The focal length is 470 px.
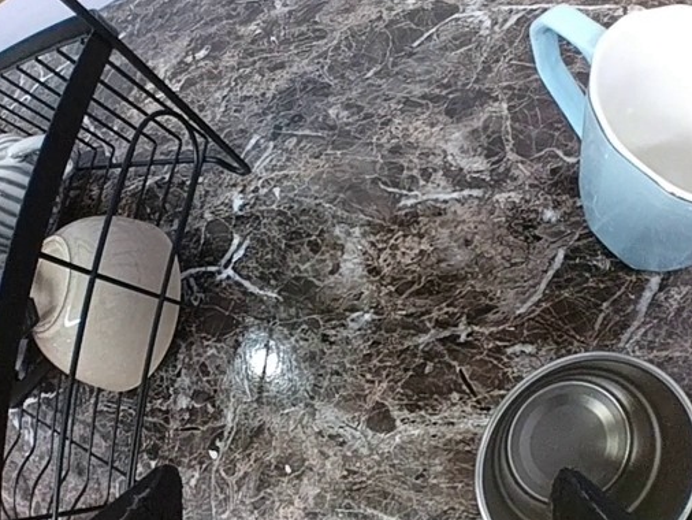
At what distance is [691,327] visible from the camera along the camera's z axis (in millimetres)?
189

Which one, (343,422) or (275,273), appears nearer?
(343,422)

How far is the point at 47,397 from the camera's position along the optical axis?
33.6cm

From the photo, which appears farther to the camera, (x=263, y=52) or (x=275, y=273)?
(x=263, y=52)

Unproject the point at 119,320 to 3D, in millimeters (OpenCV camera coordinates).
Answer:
(-121, 32, 230)

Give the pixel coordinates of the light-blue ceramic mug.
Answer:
(679, 140)

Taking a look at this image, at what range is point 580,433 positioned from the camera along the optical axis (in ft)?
0.646

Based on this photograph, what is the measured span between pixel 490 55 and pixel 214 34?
24.5 centimetres

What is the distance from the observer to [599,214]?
0.171 m

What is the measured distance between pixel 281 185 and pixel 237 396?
0.135 meters

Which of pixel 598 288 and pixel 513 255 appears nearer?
pixel 598 288

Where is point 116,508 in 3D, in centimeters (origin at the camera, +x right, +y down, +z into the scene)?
(-4.4, 4.6, 7.3)

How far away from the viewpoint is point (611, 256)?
0.703 feet

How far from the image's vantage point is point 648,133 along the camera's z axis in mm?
187

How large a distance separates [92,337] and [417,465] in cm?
18.3

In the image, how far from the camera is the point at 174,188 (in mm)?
336

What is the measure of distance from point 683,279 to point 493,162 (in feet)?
0.405

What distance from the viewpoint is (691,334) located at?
18.8 centimetres
